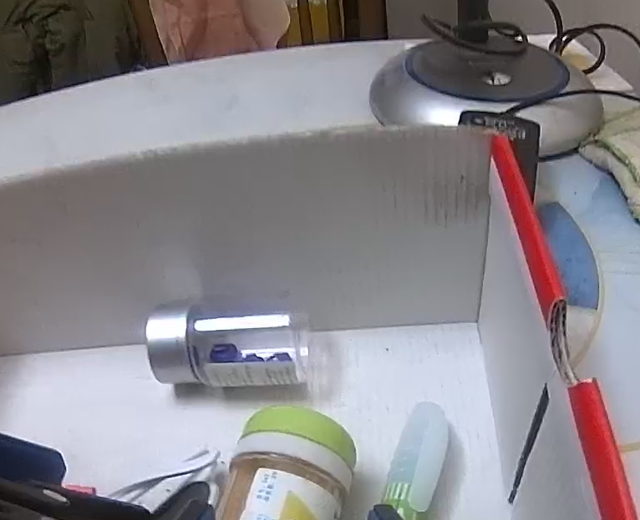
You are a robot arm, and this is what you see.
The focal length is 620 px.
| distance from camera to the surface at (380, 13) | 105 cm |
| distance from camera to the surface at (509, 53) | 46 cm |
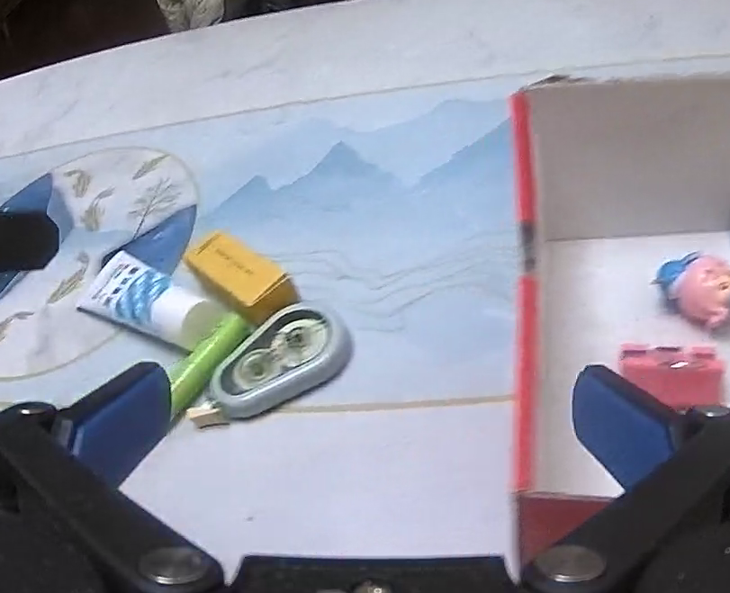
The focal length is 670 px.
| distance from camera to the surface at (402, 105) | 51 cm |
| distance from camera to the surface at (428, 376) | 35 cm |
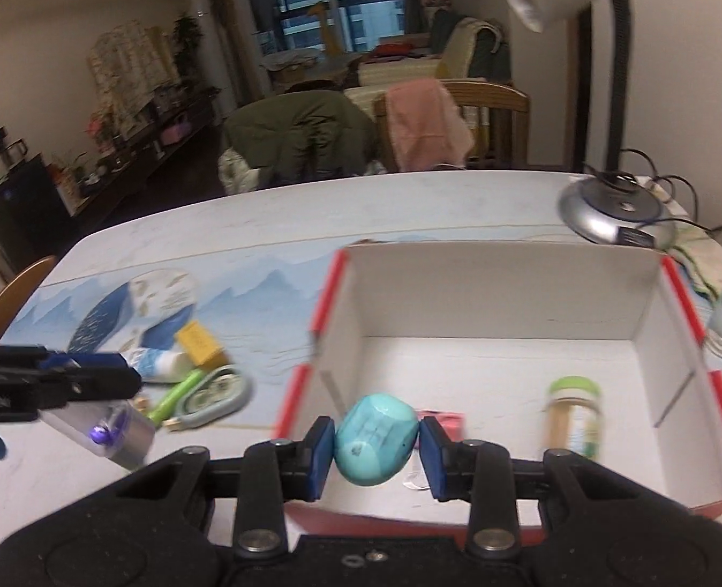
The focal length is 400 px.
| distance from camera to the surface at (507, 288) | 32 cm |
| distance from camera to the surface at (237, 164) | 132 cm |
